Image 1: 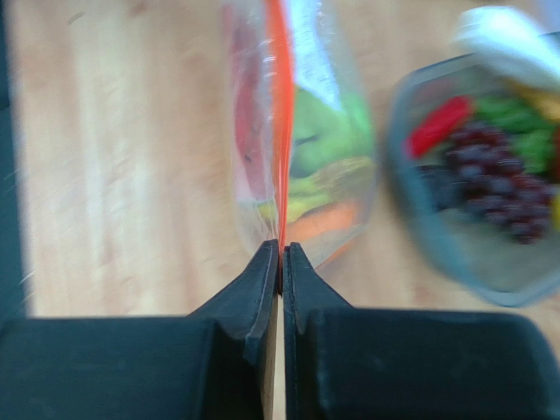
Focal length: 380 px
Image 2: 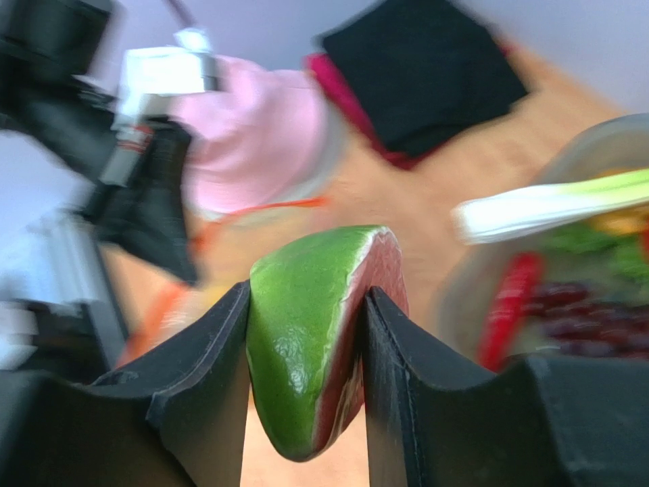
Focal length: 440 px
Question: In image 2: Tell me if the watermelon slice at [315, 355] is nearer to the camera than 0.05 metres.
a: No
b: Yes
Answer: a

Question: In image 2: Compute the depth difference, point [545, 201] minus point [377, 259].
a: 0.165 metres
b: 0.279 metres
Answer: b

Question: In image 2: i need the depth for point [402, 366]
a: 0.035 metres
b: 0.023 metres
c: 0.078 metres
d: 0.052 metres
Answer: c

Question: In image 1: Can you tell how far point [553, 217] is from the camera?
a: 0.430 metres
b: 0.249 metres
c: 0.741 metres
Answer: a

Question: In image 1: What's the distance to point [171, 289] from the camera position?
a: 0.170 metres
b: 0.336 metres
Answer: b

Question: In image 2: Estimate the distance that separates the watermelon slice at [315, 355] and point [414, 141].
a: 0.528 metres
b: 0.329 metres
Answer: a

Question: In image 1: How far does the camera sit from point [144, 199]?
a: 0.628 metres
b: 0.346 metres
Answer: b

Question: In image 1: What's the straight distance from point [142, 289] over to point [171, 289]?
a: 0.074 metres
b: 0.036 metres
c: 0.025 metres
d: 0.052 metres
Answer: c

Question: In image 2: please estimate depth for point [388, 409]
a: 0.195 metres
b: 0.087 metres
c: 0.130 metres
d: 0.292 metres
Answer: b

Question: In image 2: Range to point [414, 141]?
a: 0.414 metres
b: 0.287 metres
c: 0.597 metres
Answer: c

